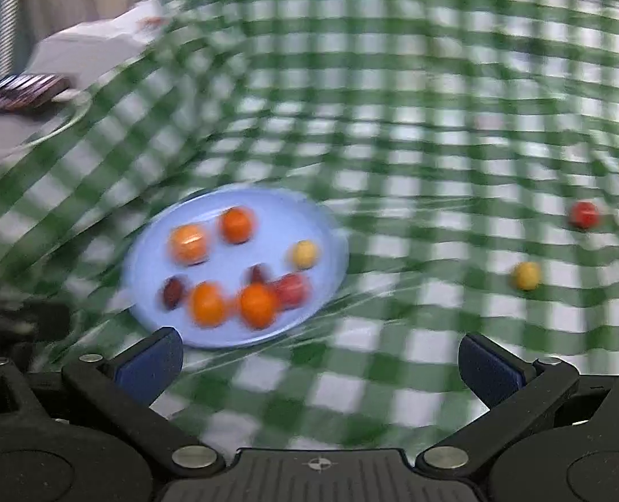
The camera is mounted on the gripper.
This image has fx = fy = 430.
Does the camera see the surface at 233,172 from a shorter distance than the surface at 526,238? (Y/N)
N
Give me the depth of the surface at 27,272.
306 mm
What's the distance to the surface at 591,133 from the camera position?
514 mm
Tell me the distance from the viewpoint to the surface at 127,31.
510 mm
quick q: the surface at 536,320 under 800 mm from the cam? (Y/N)
Y
